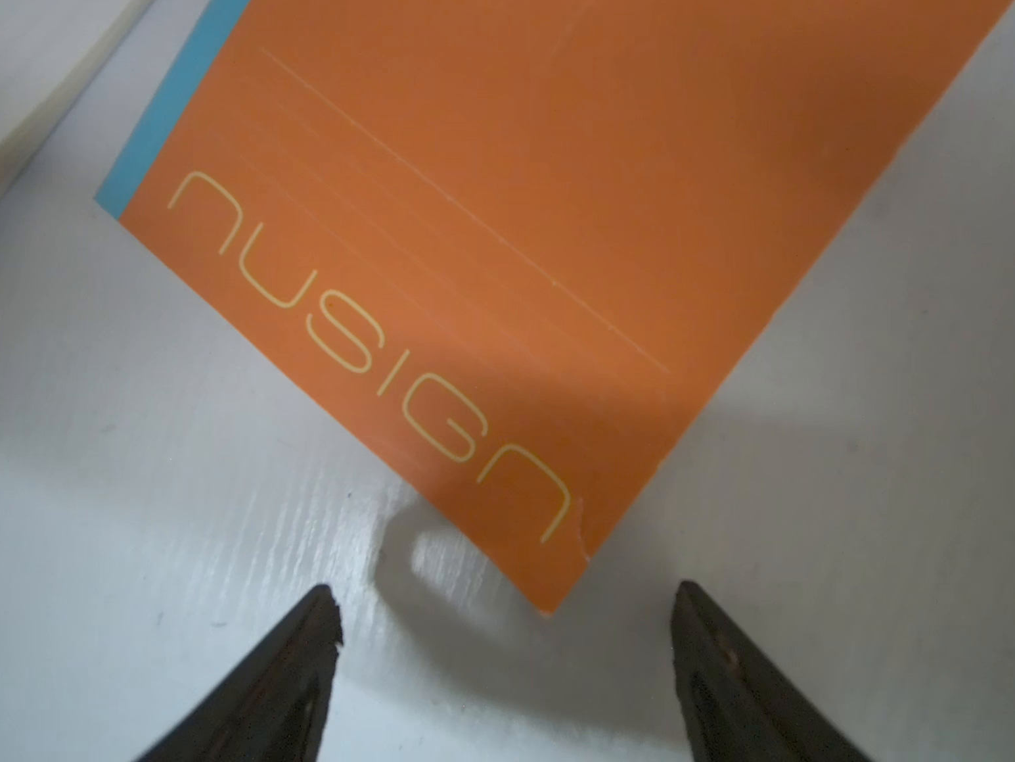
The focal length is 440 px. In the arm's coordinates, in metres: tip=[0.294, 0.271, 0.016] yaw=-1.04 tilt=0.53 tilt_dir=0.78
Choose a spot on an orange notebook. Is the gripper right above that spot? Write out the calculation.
Orange notebook: at (540, 211)
Going straight down, the gripper lands at: (499, 592)
Error right in the image ~ 0.011 m
Error up in the image ~ 0.083 m
Image right, in the arm's axes = (cos(yaw), sin(yaw)) = (cos(-1.04), sin(-1.04)) = (0.506, -0.862)
Image up, in the arm's axes = (-sin(yaw), cos(yaw)) = (0.862, 0.506)
Move = error right * image right + error up * image up = 0.011 * (0.506, -0.862) + 0.083 * (0.862, 0.506) = (0.077, 0.033) m
New position = tip + move = (0.294, 0.271) + (0.077, 0.033) = (0.371, 0.304) m
Length of the move = sqrt(0.077**2 + 0.033**2) = 0.084 m
Lined up (within 0.02 m)? 0.084 >= 0.02, so no
